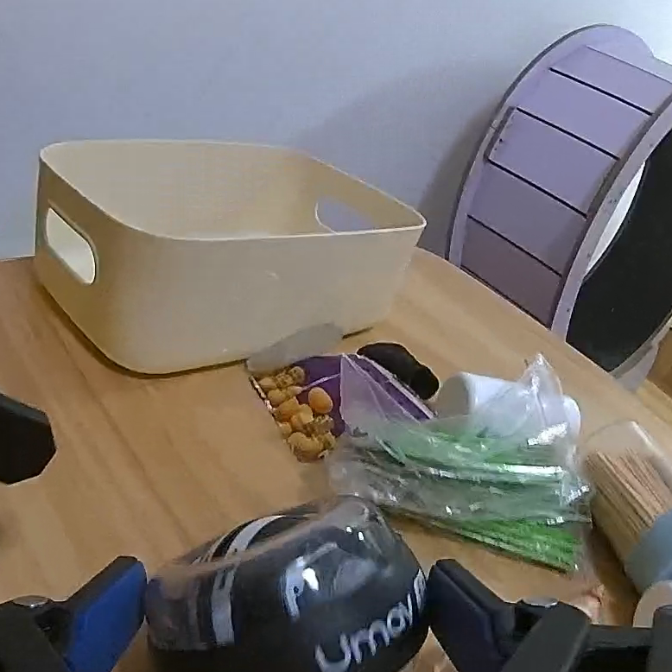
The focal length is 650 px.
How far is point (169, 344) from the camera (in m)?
0.276
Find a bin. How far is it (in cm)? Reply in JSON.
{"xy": [216, 250], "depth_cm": 25.2}
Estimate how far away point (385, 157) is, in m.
1.128
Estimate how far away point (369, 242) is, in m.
0.314
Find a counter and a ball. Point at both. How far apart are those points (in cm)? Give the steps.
Counter: pixel (184, 465), depth ~ 25.0 cm
Ball: pixel (294, 621), depth ~ 11.8 cm
Difference across the image ~ 4.6 cm
Depth difference = 25.0 - 11.8 = 13.2 cm
Straight-line distance = sqrt(difference across the image**2 + depth difference**2) = sqrt(4.6**2 + 13.2**2) = 14.0 cm
